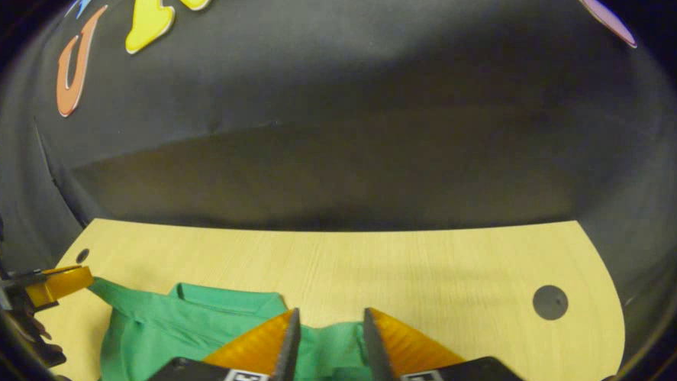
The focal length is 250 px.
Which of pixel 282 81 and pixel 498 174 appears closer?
pixel 282 81

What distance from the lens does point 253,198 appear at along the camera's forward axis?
12.12 inches

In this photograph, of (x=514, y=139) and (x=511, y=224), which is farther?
(x=511, y=224)

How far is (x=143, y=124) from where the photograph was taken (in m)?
0.240

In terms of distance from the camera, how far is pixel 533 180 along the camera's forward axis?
235 millimetres

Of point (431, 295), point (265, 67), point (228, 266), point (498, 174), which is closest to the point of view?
point (265, 67)

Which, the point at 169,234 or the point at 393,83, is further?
the point at 169,234

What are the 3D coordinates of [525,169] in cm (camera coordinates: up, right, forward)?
(3.4, 22.4, 22.8)

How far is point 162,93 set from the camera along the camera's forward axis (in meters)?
0.216

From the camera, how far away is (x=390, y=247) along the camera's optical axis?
0.933 feet

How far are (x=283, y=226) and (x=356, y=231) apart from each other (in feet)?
0.339

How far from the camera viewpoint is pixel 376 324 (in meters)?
0.113

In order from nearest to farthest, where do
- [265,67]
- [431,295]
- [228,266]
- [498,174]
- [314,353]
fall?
[314,353] → [265,67] → [431,295] → [498,174] → [228,266]

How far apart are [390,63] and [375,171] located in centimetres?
12.9

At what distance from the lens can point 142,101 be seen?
0.723 ft

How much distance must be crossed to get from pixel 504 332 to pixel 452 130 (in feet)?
0.783

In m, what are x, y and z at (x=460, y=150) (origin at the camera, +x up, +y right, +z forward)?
(0.049, 0.128, 0.230)

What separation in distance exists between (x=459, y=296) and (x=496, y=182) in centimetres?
15.5

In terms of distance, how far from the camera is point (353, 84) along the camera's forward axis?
0.200 metres

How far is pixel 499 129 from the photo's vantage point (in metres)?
0.205

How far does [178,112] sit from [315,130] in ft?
0.564

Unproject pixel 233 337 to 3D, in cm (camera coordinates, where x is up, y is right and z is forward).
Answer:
(-16.2, -10.4, 18.3)

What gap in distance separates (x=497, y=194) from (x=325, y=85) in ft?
0.797
